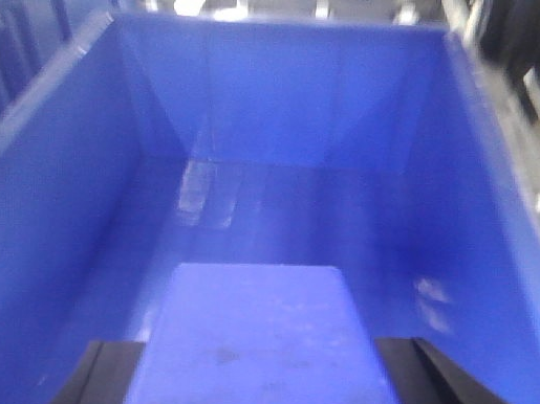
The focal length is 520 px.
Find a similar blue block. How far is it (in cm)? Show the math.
Location: (262, 400)
Edges: (133, 383), (389, 383)
Apparent size = 389 - 133 = 256 px
Real size ≈ 3.8 cm
Depth = focal length · real size / apparent size = 520 · 3.8 / 256 = 7.7 cm
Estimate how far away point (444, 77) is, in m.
0.464
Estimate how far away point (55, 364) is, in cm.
42.3
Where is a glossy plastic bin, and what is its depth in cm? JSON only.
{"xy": [176, 140], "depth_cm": 59.7}
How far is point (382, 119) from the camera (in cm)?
54.4
